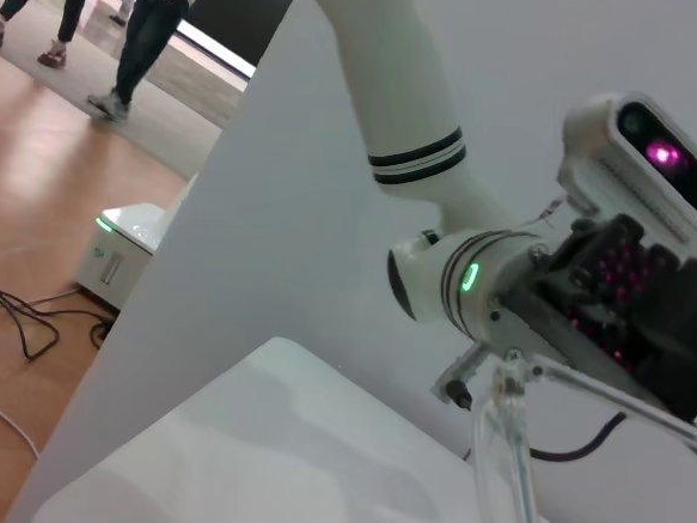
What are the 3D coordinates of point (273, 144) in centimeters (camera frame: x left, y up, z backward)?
(7.3, 11.4, -70.6)

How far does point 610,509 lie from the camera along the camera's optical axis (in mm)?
664

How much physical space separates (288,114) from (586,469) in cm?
43.3

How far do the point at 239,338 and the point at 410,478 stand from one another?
0.245 metres

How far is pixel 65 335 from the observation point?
1915mm

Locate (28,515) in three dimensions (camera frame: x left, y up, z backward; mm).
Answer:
(380, -301, -861)

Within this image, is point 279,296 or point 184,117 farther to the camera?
point 184,117

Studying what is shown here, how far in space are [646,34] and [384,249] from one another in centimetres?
28.8

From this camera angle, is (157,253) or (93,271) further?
(93,271)

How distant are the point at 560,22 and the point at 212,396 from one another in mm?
425

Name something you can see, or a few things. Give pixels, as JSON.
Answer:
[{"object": "glasses", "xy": [505, 464]}]

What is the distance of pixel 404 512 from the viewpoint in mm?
535

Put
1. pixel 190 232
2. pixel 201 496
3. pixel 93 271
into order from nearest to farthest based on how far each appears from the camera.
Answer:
pixel 201 496
pixel 190 232
pixel 93 271

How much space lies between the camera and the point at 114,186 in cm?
314.9

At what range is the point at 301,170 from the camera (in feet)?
2.300

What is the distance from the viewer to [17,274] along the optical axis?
204.5 cm

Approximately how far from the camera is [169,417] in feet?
1.523

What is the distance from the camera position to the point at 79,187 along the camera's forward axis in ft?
9.540
